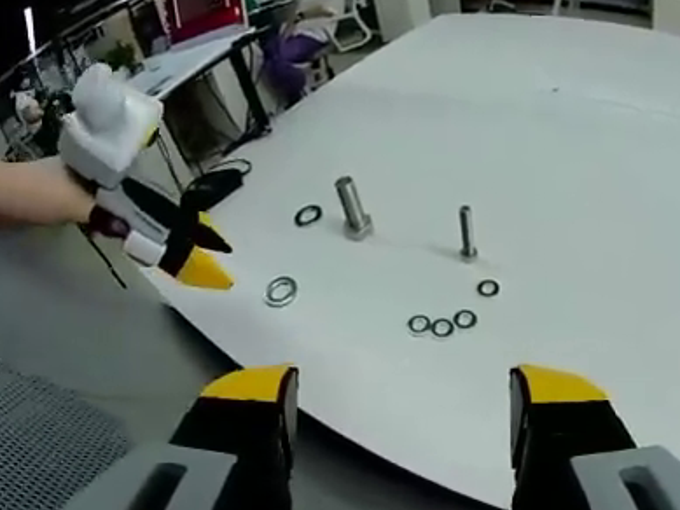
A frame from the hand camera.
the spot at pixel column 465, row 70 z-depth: 631 millimeters
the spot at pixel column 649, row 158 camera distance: 328 millimeters
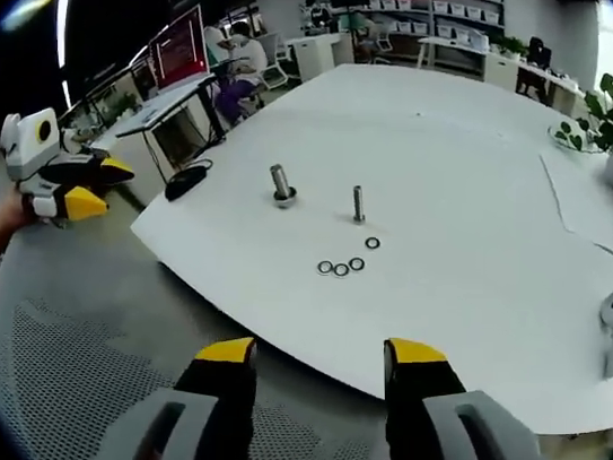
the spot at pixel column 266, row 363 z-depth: 228 millimeters
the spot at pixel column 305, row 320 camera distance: 249 millimeters
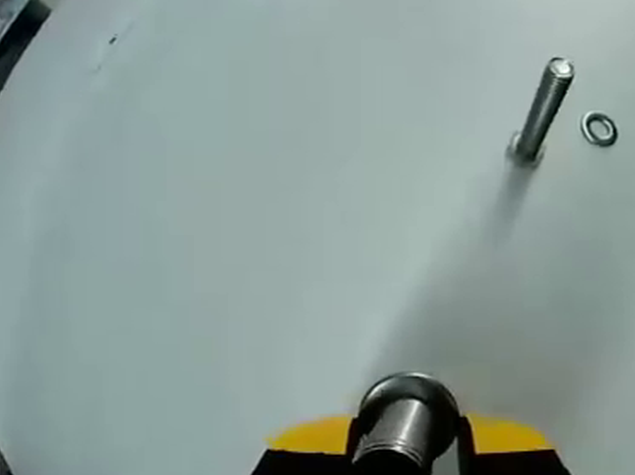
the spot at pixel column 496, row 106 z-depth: 147 millimeters
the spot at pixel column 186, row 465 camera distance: 158 millimeters
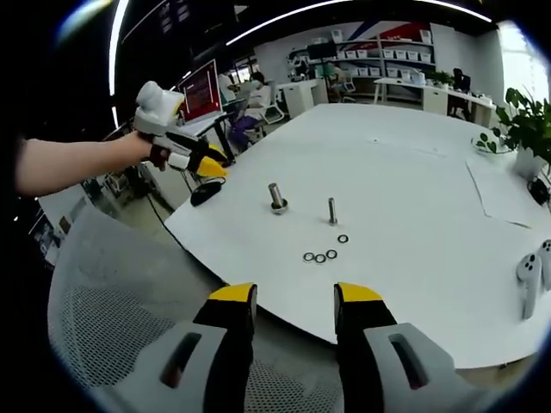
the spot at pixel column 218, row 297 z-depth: 84 millimeters
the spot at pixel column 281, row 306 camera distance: 239 millimeters
